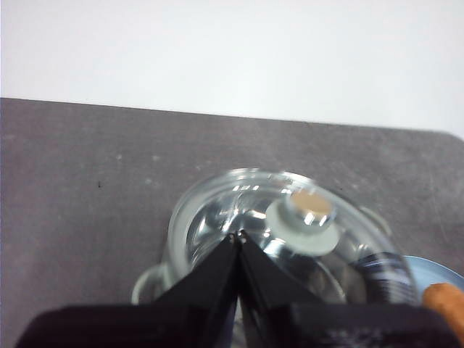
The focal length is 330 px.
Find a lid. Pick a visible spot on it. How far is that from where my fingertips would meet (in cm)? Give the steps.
Where the fingertips would meet: at (237, 240), depth ≈ 13.3 cm
Lid: at (317, 237), depth ≈ 28.8 cm
Forward = object depth − fingertip depth = 28.8 − 13.3 = 15.5 cm
Right of the fingertips ≈ 7.0 cm
Down from the fingertips ≈ 2.8 cm
Straight-line distance = √(forward² + right² + down²) = √(15.5² + 7.0² + 2.8²) = 17.2 cm
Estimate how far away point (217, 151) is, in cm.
68.7
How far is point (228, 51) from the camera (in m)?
0.745
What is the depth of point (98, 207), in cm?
49.1
